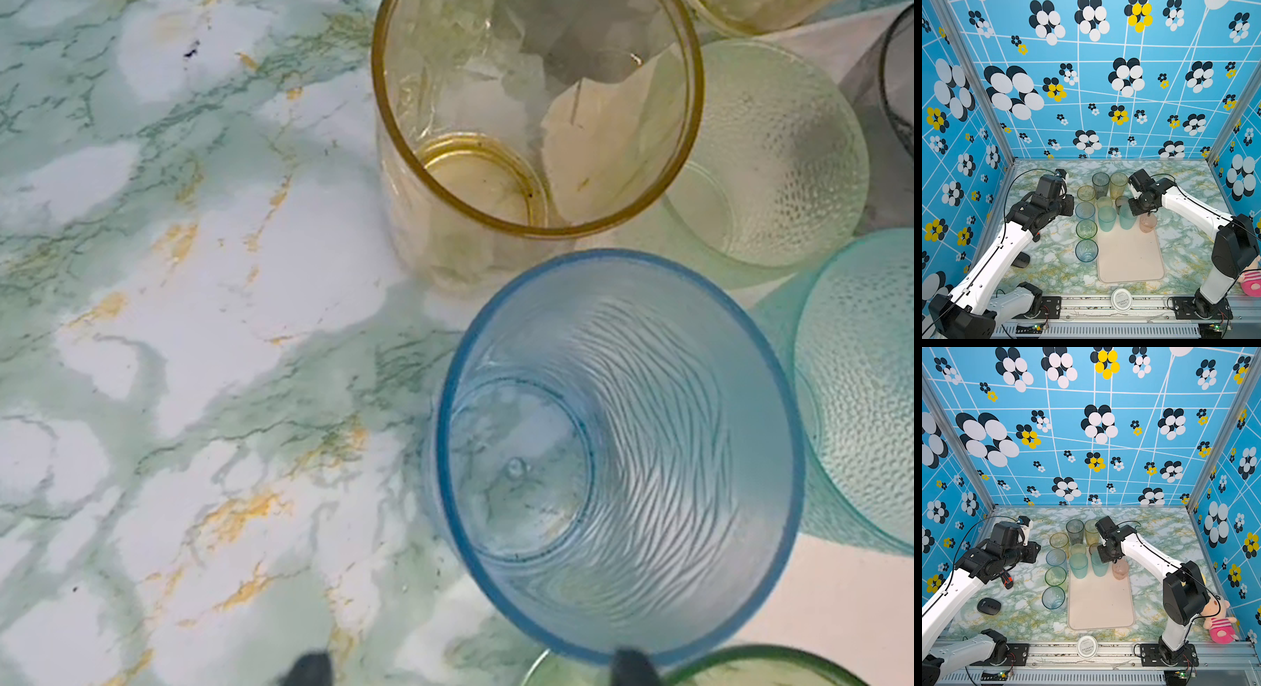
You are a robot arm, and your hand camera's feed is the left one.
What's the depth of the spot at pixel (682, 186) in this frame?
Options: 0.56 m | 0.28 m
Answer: 0.28 m
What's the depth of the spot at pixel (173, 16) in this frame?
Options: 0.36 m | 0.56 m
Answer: 0.36 m
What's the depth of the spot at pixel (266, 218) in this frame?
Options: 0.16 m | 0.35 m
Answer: 0.35 m
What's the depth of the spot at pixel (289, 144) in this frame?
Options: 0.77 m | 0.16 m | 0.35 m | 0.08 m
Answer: 0.35 m
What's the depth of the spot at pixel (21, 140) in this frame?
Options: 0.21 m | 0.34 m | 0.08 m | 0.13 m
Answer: 0.34 m
